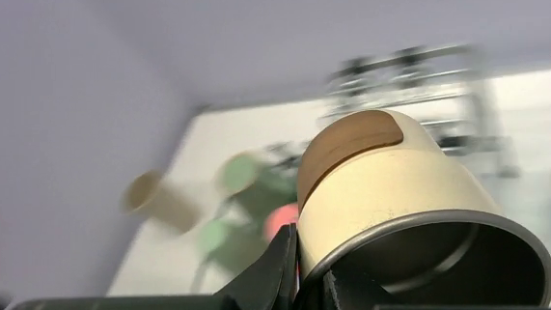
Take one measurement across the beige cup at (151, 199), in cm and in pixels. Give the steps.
Real span ≈ 14.1 cm
Edges: (131, 182), (187, 230)
Apparent span = √((187 - 131)² + (230 - 182)²) = 74 px
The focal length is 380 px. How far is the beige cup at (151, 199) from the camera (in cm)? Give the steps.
Distance from the camera = focal length · real span / apparent span = 380 · 14.1 / 74 = 72.4 cm
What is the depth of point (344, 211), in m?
0.106
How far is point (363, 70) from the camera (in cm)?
40.0
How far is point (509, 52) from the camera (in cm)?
61.3
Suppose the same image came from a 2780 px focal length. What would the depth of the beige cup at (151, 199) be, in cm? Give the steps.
Distance from the camera = focal length · real span / apparent span = 2780 · 14.1 / 74 = 529.7 cm
